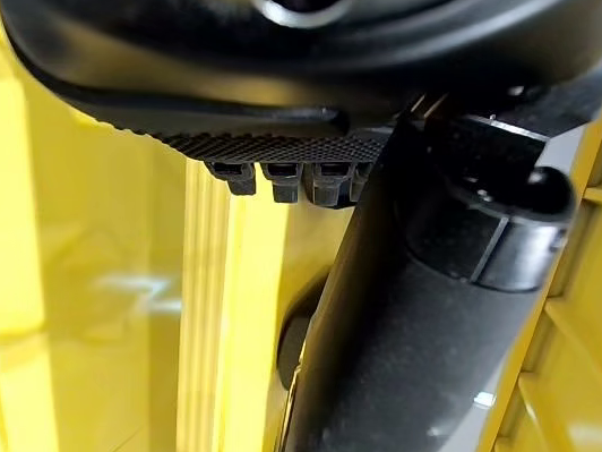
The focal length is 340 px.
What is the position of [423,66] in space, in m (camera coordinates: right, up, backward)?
(0.017, 0.022, -0.047)

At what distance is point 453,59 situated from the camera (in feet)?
0.15

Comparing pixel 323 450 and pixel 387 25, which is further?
pixel 323 450

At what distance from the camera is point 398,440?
75mm

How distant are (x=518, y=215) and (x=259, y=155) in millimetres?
61

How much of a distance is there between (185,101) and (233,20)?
1.7cm

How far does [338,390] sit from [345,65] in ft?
0.22

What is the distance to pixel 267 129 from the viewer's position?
0.06 m

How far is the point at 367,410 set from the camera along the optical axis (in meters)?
0.07

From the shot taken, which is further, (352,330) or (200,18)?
(352,330)

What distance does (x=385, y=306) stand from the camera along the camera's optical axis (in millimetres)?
67

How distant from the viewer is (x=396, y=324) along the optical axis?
6.7 cm

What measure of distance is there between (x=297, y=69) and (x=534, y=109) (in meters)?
0.04

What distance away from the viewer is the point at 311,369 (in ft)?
0.29

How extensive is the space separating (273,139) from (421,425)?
0.227 ft

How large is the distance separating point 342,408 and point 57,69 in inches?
3.29

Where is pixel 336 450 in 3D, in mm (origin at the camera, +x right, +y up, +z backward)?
(9, -54, -83)

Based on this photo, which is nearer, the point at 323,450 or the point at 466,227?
the point at 466,227

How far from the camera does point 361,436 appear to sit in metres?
0.08

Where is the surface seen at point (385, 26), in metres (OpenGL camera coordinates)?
(0.011, 0.026, -0.044)

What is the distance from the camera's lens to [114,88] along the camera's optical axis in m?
0.05
